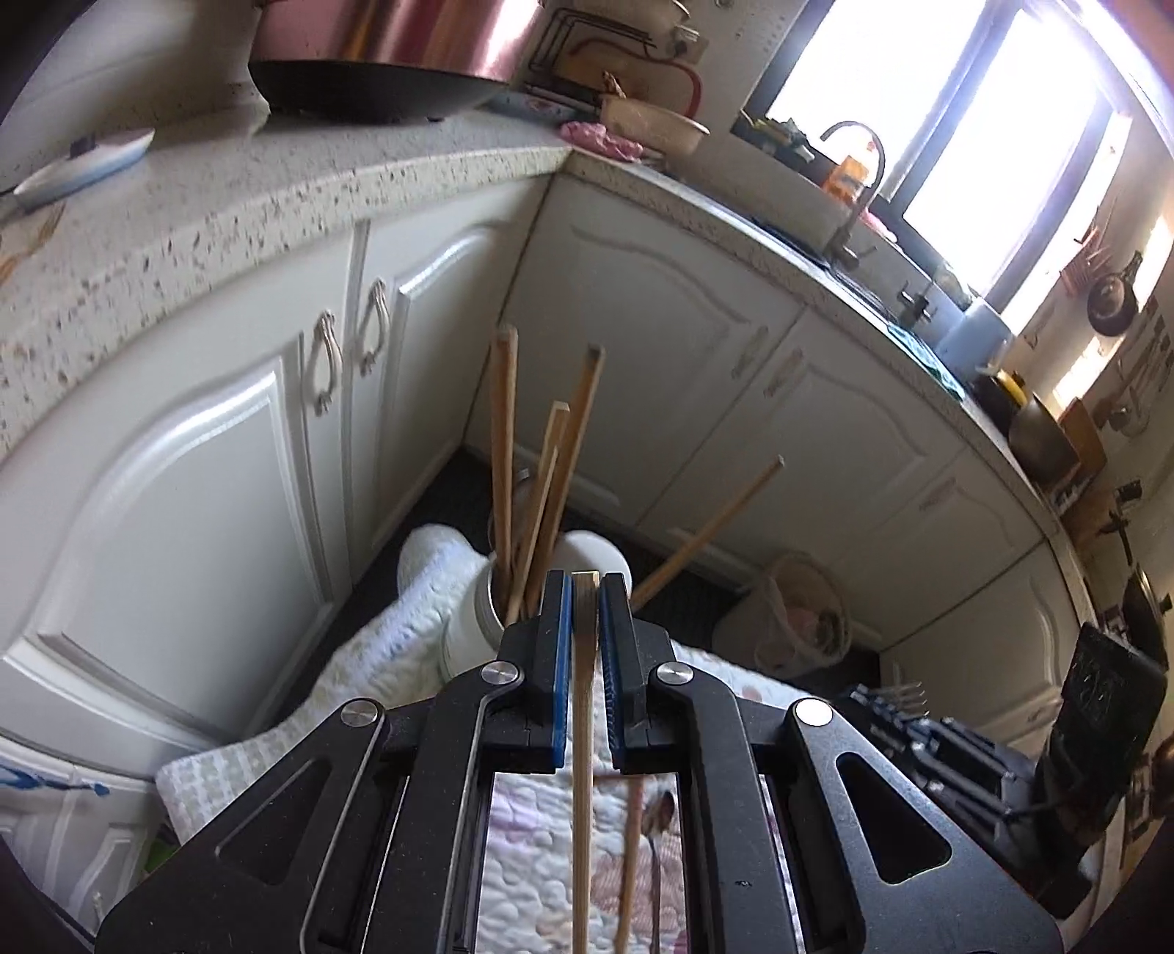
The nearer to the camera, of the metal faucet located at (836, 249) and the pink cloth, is the pink cloth.
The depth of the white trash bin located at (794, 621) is 91.2 centimetres.
